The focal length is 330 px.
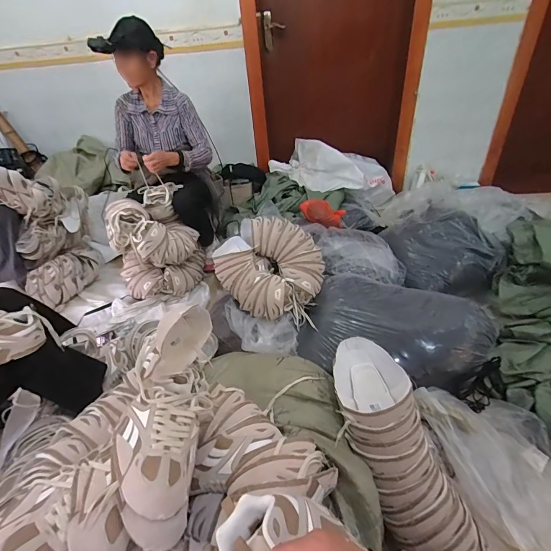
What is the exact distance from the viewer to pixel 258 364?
930mm

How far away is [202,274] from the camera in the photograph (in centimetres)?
151.7

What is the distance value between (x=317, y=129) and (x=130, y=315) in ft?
5.081

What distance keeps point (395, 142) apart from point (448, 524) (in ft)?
5.748

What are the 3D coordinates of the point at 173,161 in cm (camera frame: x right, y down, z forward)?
(-41.8, -46.4, 133.6)

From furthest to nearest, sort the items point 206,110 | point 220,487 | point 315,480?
point 206,110 > point 220,487 > point 315,480

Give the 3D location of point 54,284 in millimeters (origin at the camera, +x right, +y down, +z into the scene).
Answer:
(-946, 37, 1401)

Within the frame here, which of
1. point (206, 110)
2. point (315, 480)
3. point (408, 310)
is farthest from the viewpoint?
point (206, 110)

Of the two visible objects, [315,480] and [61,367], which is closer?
[315,480]

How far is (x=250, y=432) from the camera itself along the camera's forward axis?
60.3 cm

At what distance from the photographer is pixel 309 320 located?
1115 millimetres

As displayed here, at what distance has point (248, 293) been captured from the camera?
3.724 feet

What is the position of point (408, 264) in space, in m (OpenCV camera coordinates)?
(0.536, -0.043, 1.315)

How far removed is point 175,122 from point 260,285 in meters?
0.852

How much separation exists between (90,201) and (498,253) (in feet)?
6.413

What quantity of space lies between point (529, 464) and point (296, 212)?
1.318m

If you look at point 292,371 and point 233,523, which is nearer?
point 233,523

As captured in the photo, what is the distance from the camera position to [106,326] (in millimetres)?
1312

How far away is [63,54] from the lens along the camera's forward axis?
5.639 ft

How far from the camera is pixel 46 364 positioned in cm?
85.6

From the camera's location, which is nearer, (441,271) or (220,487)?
(220,487)

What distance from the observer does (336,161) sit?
1.866m

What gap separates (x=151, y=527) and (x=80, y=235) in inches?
60.90
